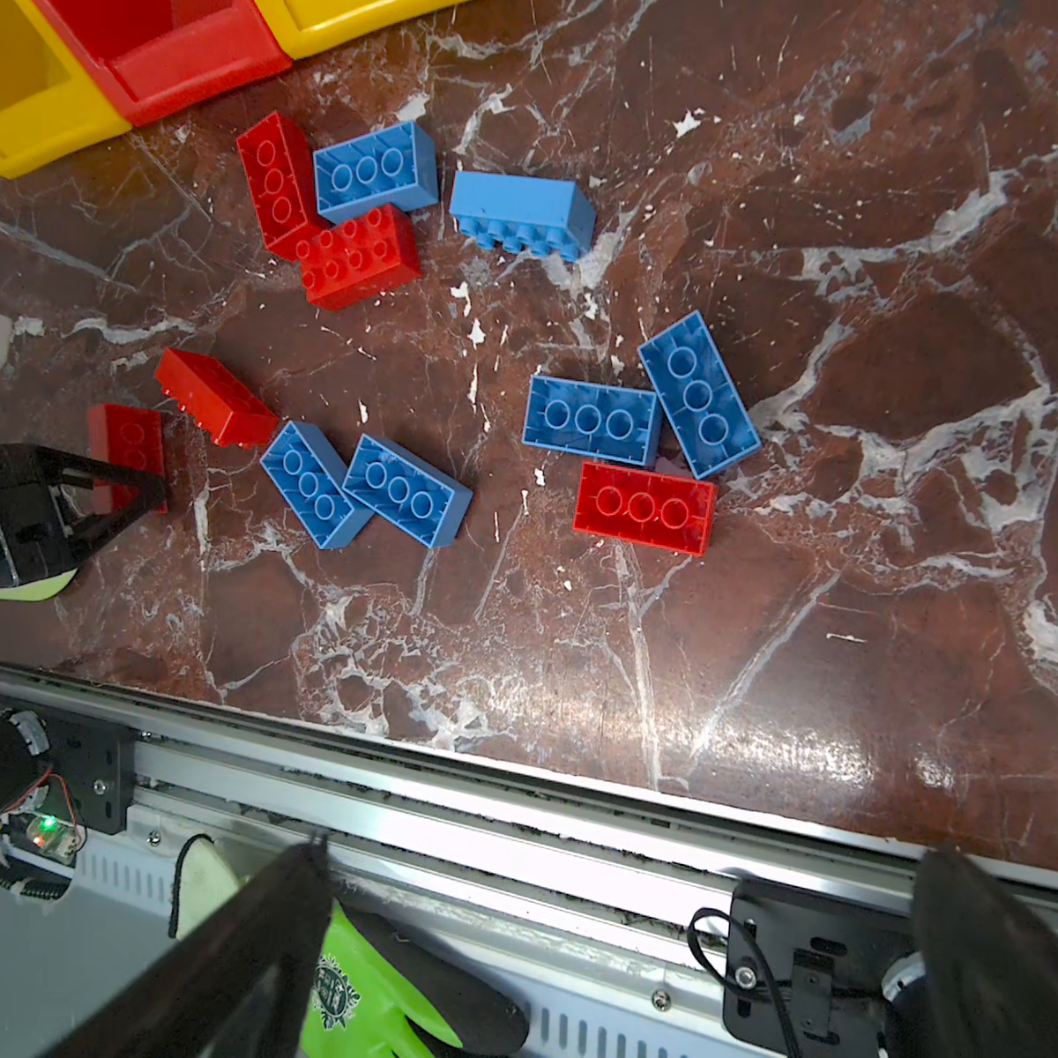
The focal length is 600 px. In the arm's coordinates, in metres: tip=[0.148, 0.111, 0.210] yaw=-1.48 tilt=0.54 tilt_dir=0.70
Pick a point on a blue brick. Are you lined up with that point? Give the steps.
Blue brick: pixel (708, 416)
Spot straight below the gripper: (744, 631)
Gap right in the picture ~ -0.013 m
Gap up in the picture ~ 0.095 m
Picture right, in the arm's axes = (cos(yaw), sin(yaw)) = (cos(-1.48), sin(-1.48)) = (0.091, -0.996)
Picture up, in the arm's axes = (-sin(yaw), cos(yaw)) = (0.996, 0.091)
Move = gap right * picture right + gap up * picture up = -0.013 * (0.091, -0.996) + 0.095 * (0.996, 0.091) = (0.093, 0.022) m
New position = tip + move = (0.148, 0.111) + (0.093, 0.022) = (0.241, 0.133) m
Length of the move = sqrt(0.093**2 + 0.022**2) = 0.096 m
Lined up (within 0.02 m)? 0.096 >= 0.02, so no
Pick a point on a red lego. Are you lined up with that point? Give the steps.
Red lego: pixel (631, 504)
Spot straight below the gripper: (744, 631)
Gap right in the picture ~ -0.050 m
Gap up in the picture ~ 0.058 m
Picture right, in the arm's axes = (cos(yaw), sin(yaw)) = (cos(-1.48), sin(-1.48)) = (0.091, -0.996)
Picture up, in the arm's axes = (-sin(yaw), cos(yaw)) = (0.996, 0.091)
Move = gap right * picture right + gap up * picture up = -0.050 * (0.091, -0.996) + 0.058 * (0.996, 0.091) = (0.053, 0.055) m
New position = tip + move = (0.148, 0.111) + (0.053, 0.055) = (0.201, 0.166) m
Length of the move = sqrt(0.053**2 + 0.055**2) = 0.076 m
Lined up (within 0.02 m)? 0.076 >= 0.02, so no
